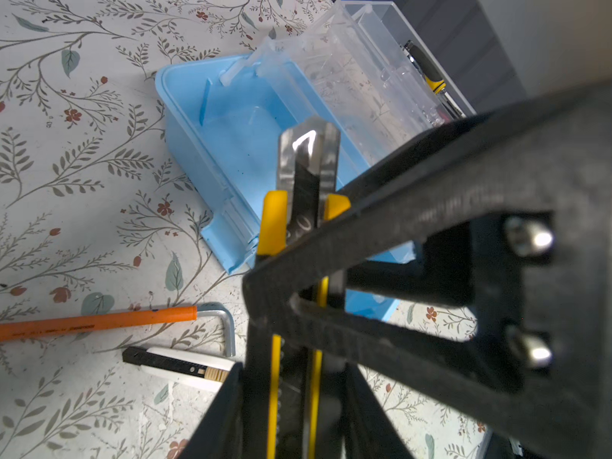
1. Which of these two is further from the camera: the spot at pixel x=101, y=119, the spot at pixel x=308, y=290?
The spot at pixel x=101, y=119
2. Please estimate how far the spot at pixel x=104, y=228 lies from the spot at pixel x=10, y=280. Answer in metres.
0.064 m
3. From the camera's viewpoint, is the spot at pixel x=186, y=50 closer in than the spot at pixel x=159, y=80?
No
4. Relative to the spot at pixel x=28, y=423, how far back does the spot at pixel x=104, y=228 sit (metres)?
0.054 m
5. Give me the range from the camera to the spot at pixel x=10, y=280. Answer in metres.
0.171 m
